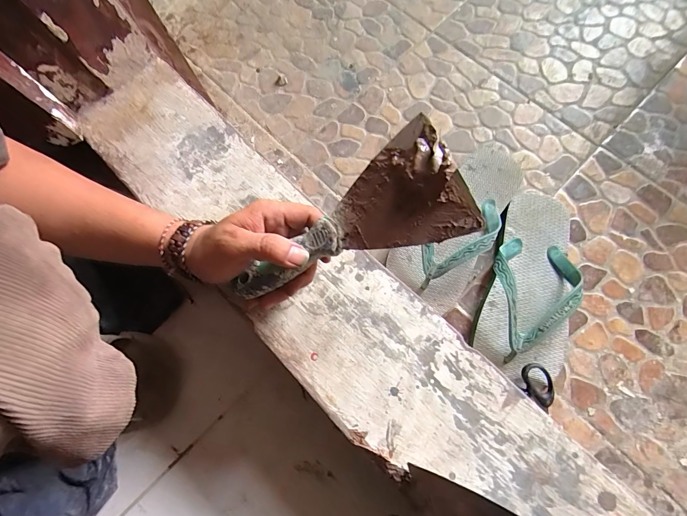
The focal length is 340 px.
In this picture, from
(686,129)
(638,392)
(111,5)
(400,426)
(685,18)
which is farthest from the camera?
(685,18)

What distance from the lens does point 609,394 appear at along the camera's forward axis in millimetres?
422

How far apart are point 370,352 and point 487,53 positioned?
586mm

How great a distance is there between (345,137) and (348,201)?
31.5cm

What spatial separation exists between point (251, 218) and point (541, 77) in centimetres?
58.0

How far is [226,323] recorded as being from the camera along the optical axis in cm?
42.3

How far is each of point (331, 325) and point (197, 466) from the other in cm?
24.2

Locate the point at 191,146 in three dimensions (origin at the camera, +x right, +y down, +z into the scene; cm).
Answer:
(-16.5, -12.0, 36.5)

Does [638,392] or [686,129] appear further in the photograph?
[686,129]

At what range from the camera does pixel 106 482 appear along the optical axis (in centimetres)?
36.8

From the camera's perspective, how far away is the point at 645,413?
0.415 meters

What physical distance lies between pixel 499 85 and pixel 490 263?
0.319m

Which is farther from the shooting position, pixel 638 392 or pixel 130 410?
pixel 638 392

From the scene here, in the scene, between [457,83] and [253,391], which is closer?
[253,391]

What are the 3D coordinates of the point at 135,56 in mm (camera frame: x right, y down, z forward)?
(-237, -229, 384)

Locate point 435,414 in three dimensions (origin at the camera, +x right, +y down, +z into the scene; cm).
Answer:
(7.7, 13.1, 28.2)

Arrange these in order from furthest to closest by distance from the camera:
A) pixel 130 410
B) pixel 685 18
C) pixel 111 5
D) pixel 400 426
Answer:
pixel 685 18 → pixel 111 5 → pixel 400 426 → pixel 130 410

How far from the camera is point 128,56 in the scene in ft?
1.241

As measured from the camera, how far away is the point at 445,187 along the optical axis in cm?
22.1

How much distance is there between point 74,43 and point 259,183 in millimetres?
229

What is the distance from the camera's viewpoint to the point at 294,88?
0.571 m

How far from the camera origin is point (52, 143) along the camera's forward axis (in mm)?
363

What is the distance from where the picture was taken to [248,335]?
1.373 ft
